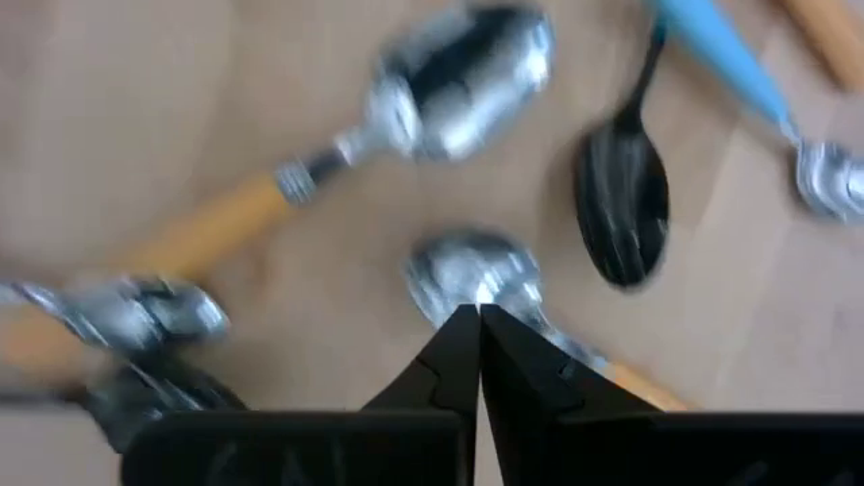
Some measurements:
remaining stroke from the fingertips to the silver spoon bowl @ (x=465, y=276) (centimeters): 3.1
